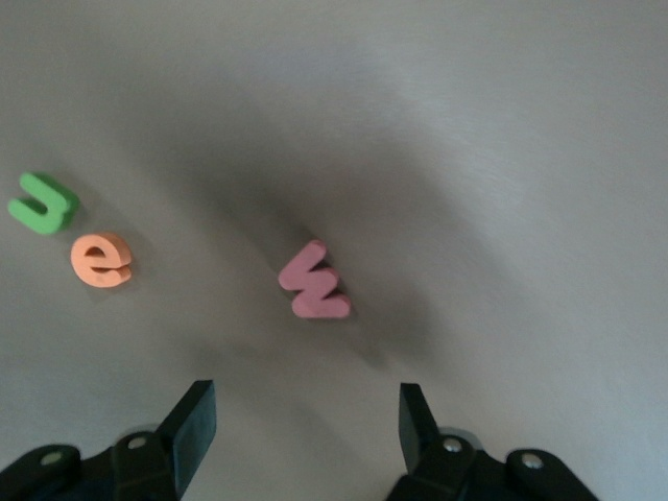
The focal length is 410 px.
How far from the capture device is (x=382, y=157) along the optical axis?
0.560 ft

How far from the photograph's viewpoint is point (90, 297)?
0.199 metres

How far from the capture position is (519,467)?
0.327 feet

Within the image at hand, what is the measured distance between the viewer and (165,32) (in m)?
0.166

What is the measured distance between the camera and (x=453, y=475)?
0.098 m

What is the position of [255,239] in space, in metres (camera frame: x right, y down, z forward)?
(-0.037, -0.006, 0.185)

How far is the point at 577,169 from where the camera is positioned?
0.165m

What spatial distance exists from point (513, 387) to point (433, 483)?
0.118 m

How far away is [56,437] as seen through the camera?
0.222 meters

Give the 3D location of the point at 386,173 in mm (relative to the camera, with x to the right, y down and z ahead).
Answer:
(21, -33, 172)

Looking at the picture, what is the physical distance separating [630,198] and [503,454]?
0.134 metres

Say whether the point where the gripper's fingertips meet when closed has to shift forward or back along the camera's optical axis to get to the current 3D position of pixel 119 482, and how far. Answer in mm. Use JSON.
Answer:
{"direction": "back", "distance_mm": 69}

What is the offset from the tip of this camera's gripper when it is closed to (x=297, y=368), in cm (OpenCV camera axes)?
(-0.8, -0.2, 3.5)

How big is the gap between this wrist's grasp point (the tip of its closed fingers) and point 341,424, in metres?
0.051

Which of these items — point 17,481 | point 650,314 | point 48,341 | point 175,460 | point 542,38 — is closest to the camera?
point 17,481

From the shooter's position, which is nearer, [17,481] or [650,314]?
[17,481]

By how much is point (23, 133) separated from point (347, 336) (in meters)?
0.175

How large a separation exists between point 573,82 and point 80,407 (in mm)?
282

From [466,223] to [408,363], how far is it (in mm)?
71

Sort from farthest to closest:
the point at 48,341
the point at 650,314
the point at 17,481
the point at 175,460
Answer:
1. the point at 48,341
2. the point at 650,314
3. the point at 175,460
4. the point at 17,481

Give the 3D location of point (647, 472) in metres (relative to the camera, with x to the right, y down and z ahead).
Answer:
(0.151, 0.107, 0.195)

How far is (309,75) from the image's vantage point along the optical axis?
0.165 metres

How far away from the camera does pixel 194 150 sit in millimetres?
177

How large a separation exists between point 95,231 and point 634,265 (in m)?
0.244

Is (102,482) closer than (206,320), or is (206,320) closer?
(102,482)

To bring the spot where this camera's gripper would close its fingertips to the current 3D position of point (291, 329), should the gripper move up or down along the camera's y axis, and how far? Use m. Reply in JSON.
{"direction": "up", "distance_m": 0.023}
